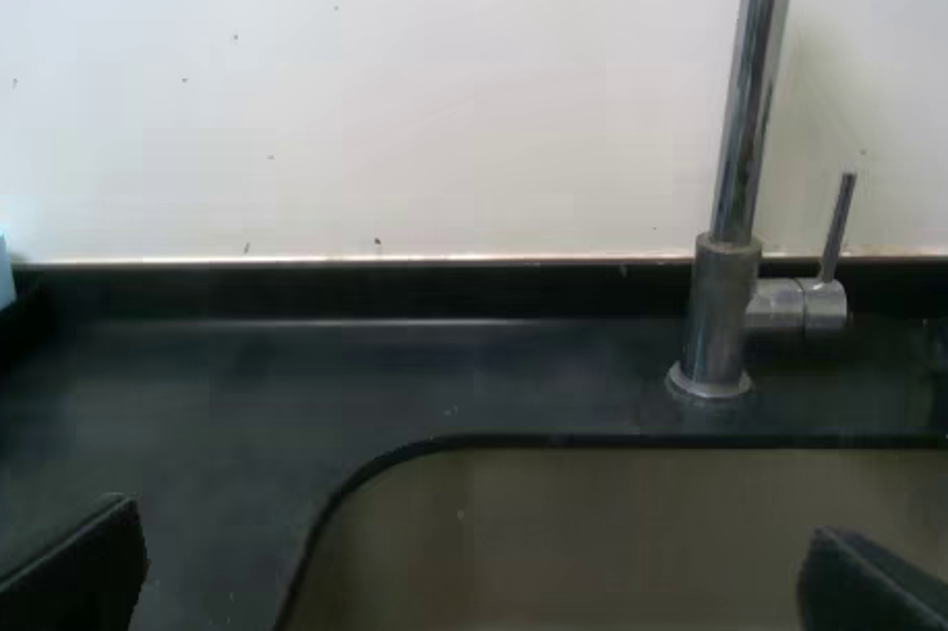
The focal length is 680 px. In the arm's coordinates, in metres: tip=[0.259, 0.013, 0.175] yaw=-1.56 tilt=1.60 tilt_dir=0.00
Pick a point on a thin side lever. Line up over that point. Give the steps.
Thin side lever: at (839, 220)
Where the gripper would land: below the picture
Offset right in the picture ≈ 0.204 m
Offset up in the picture ≈ 0.304 m
Picture right, in the arm's axes = (cos(yaw), sin(yaw)) = (cos(-1.56), sin(-1.56)) = (0.011, -1.000)
Picture up, in the arm's axes = (-sin(yaw), cos(yaw)) = (1.000, 0.011)
Move = offset right × picture right + offset up × picture up = 0.204 × (0.011, -1.000) + 0.304 × (1.000, 0.011) = (0.306, -0.201) m
New position = tip + move = (0.259, 0.013) + (0.306, -0.201) = (0.565, -0.188) m
Length of the move = √(0.306² + (-0.201)²) = 0.366 m
Already lined up (within 0.02 m)? 0.366 ≥ 0.02, so no
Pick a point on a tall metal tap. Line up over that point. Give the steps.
Tall metal tap: at (746, 176)
Where the gripper would land: below the picture
Offset right in the picture ≈ 0.140 m
Offset up in the picture ≈ 0.284 m
Picture right, in the arm's axes = (cos(yaw), sin(yaw)) = (cos(-1.56), sin(-1.56)) = (0.011, -1.000)
Picture up, in the arm's axes = (-sin(yaw), cos(yaw)) = (1.000, 0.011)
Move = offset right × picture right + offset up × picture up = 0.140 × (0.011, -1.000) + 0.284 × (1.000, 0.011) = (0.286, -0.137) m
New position = tip + move = (0.259, 0.013) + (0.286, -0.137) = (0.545, -0.124) m
Length of the move = √(0.286² + (-0.137)²) = 0.317 m
Already lined up (within 0.02 m)? 0.317 ≥ 0.02, so no
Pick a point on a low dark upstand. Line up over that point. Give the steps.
Low dark upstand: at (431, 292)
Where the gripper would land: below the picture
Offset right in the picture ≈ -0.044 m
Offset up in the picture ≈ 0.375 m
Picture right, in the arm's axes = (cos(yaw), sin(yaw)) = (cos(-1.56), sin(-1.56)) = (0.011, -1.000)
Picture up, in the arm's axes = (-sin(yaw), cos(yaw)) = (1.000, 0.011)
Move = offset right × picture right + offset up × picture up = -0.044 × (0.011, -1.000) + 0.375 × (1.000, 0.011) = (0.375, 0.048) m
New position = tip + move = (0.259, 0.013) + (0.375, 0.048) = (0.634, 0.061) m
Length of the move = √(0.375² + 0.048²) = 0.378 m
Already lined up (within 0.02 m)? 0.378 ≥ 0.02, so no
